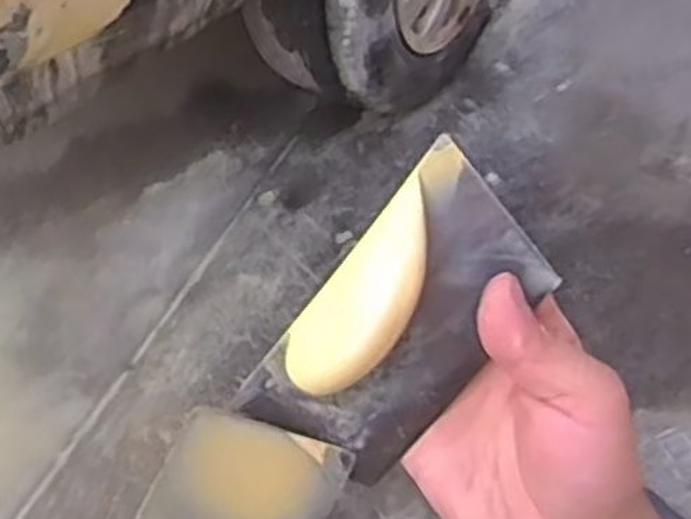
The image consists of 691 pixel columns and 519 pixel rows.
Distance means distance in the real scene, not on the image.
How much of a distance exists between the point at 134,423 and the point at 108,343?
123 mm

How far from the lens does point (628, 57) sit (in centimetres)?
139.9

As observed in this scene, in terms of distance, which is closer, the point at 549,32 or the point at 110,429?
the point at 110,429

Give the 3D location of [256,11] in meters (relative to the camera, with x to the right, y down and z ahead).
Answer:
(-0.110, -0.304, 1.138)

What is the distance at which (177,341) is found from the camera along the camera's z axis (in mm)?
1129

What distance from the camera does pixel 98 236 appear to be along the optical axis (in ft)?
4.02

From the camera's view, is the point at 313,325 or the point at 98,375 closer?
the point at 313,325

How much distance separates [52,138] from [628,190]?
838 millimetres

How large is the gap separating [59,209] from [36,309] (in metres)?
0.18

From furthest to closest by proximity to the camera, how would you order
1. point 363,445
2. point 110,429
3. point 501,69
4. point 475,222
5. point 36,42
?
point 501,69
point 110,429
point 36,42
point 363,445
point 475,222

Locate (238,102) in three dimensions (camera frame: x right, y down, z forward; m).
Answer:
(-0.153, -0.223, 1.317)

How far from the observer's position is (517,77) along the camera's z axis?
1401 mm

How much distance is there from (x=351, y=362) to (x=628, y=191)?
102.2 centimetres

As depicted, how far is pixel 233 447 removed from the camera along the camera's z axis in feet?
1.03

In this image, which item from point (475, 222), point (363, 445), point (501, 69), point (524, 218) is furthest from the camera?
point (501, 69)

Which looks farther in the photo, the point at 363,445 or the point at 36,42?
the point at 36,42

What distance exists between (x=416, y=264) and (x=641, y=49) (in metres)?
1.23

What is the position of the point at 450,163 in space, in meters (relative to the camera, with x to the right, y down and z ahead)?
(0.033, -0.030, 0.294)

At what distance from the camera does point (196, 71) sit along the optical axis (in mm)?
1277

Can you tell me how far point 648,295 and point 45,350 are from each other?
2.463 ft

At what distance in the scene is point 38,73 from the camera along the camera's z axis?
71.6 centimetres

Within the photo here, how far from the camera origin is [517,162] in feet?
4.20

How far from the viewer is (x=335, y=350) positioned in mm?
309
